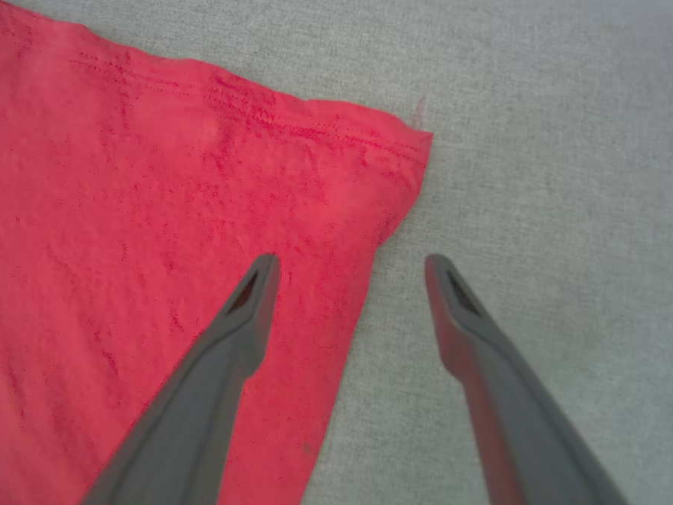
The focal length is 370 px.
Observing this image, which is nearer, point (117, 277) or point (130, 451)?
point (130, 451)

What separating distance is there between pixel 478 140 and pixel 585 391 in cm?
14.0

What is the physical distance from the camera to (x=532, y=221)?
18.5 centimetres

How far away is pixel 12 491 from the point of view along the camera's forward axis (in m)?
0.18

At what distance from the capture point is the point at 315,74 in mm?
189

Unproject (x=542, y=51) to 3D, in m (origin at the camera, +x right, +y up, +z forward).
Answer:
(0.115, 0.112, 0.195)

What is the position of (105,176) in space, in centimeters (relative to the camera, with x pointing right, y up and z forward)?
(-11.5, 3.8, 18.3)

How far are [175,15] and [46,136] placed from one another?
0.09 meters

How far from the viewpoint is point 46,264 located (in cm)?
18.1

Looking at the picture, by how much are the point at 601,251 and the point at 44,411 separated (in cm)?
29.3

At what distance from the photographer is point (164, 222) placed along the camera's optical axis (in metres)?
0.18

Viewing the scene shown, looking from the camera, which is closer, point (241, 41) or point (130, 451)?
point (130, 451)

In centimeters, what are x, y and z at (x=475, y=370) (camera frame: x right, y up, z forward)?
(2.9, -2.4, 7.5)

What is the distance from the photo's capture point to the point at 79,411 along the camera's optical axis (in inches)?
7.08

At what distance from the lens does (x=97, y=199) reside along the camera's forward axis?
0.18 m

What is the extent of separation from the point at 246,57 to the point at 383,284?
137mm

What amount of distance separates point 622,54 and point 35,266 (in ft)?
1.10

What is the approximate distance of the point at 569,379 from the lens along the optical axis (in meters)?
0.18

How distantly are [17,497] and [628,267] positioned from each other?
1.098ft

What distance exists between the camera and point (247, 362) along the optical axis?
0.08 meters
